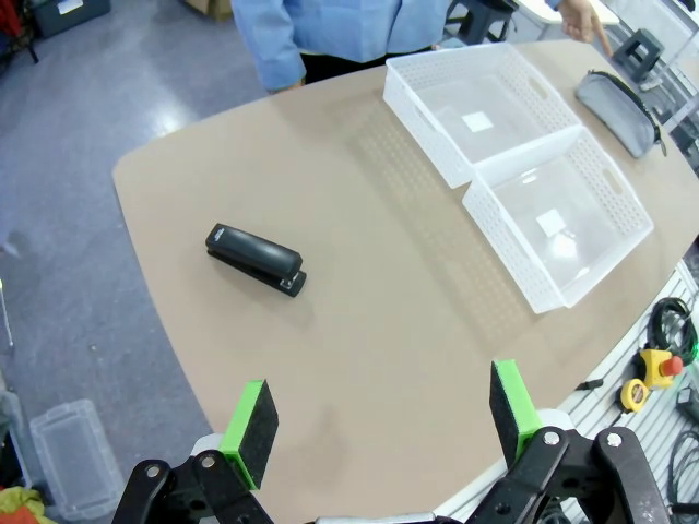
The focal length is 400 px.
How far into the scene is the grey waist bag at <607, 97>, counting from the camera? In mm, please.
About 680mm.
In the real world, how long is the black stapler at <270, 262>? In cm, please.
About 12.2cm.
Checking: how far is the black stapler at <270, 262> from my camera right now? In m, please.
About 0.406m.
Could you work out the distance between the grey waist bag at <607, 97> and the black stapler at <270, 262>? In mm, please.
About 790mm.
